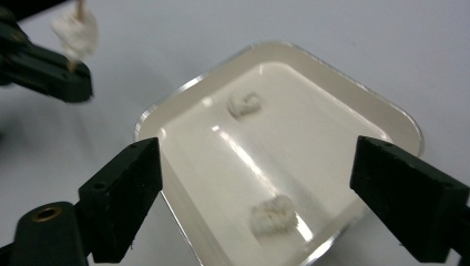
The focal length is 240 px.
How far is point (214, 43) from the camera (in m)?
0.255
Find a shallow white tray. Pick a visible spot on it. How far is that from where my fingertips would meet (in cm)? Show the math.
Where the fingertips would meet: pixel (253, 146), depth ~ 11.2 cm
Shallow white tray: pixel (275, 152), depth ~ 16.7 cm
Forward = object depth - fingertip depth = 16.7 - 11.2 = 5.5 cm
Right of the fingertips ~ 1.9 cm
Down from the fingertips ~ 0.7 cm
Distance = sqrt(forward**2 + right**2 + down**2) = sqrt(5.5**2 + 1.9**2 + 0.7**2) = 5.9 cm
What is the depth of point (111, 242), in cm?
6.2
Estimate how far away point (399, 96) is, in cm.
17.6
